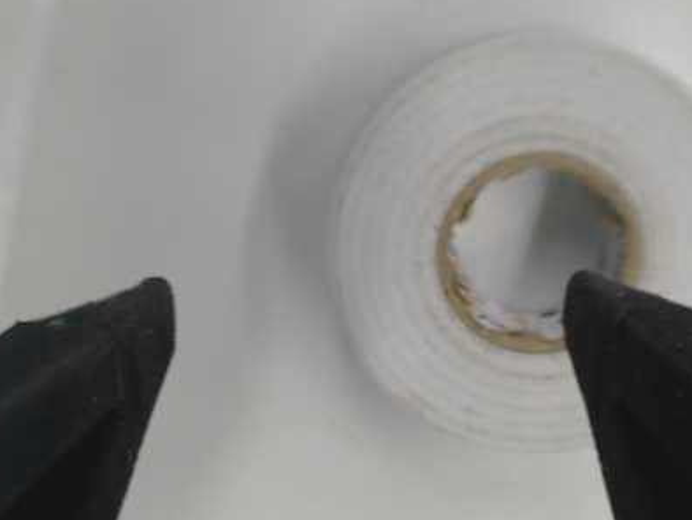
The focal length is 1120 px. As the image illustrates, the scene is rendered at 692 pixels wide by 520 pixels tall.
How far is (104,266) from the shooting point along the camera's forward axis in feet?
0.751

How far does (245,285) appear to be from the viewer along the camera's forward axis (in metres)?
0.228

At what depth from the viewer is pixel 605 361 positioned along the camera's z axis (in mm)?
142

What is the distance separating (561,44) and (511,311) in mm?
50

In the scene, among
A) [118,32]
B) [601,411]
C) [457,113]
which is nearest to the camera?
[601,411]

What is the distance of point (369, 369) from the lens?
0.694 ft

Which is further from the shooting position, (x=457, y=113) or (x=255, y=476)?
(x=255, y=476)

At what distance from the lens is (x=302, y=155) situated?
22.2 cm

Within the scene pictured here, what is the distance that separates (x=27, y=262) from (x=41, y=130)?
27 mm

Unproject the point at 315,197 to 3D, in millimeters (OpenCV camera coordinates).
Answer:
(-6, -12, 223)

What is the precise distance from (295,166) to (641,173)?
0.067m

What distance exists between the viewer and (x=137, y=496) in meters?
0.237

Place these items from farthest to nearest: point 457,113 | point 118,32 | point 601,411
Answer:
point 118,32 > point 457,113 > point 601,411

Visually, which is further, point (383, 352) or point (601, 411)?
point (383, 352)

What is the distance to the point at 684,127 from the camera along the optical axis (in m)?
0.195

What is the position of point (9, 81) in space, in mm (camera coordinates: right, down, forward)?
(-66, -35, 219)

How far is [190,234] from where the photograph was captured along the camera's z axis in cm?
22.7

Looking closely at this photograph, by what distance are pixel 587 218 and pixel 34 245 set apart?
0.364 feet

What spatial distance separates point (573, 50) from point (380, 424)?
3.39 inches

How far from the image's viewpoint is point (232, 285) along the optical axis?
228mm

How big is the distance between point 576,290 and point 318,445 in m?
0.093

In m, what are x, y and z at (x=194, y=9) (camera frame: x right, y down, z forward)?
(-0.030, -0.049, 0.218)

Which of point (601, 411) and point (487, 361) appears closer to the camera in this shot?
point (601, 411)
